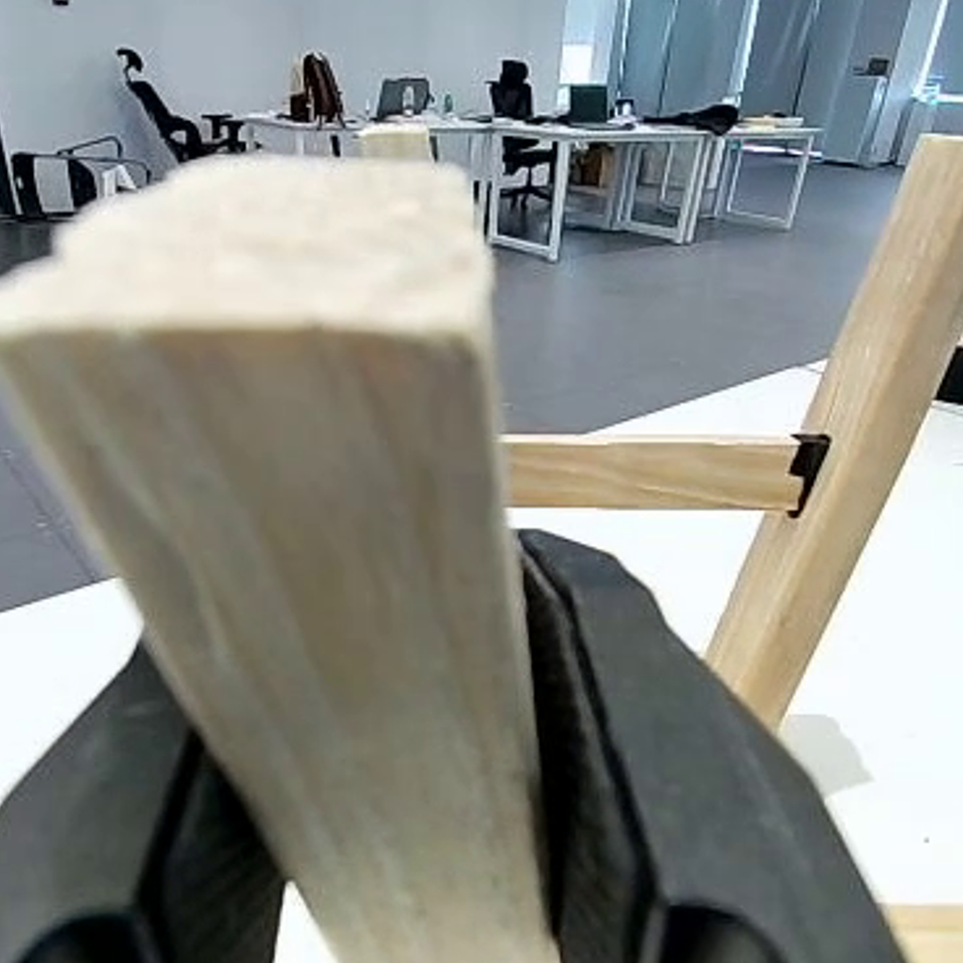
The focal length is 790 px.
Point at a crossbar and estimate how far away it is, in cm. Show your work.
Location: (642, 472)
Endpoints: (653, 509), (654, 439)
Apparent size = sqrt((654 - 653)^2 + (509 - 439)^2) = 70 px
Actual size ≈ 1.9 cm
Depth = focal length * actual size / apparent size = 790 * 1.9 / 70 = 21.4 cm
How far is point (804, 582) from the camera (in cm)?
21.7
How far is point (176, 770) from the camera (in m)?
0.063
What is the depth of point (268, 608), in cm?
5.7
